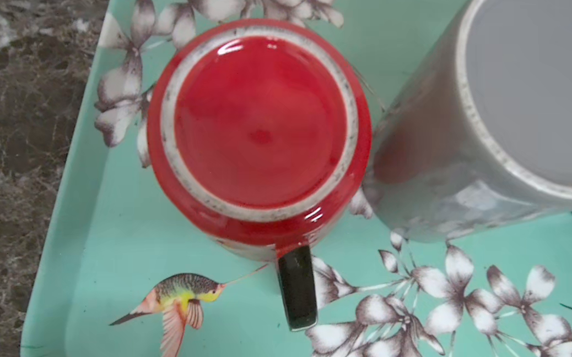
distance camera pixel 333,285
I'd estimate 20 centimetres.
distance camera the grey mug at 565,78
I'd estimate 11 centimetres.
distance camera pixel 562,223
I'd estimate 21 centimetres.
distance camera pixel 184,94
I'd estimate 14 centimetres.
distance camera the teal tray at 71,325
I'd estimate 20 centimetres.
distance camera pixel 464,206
I'd estimate 13 centimetres.
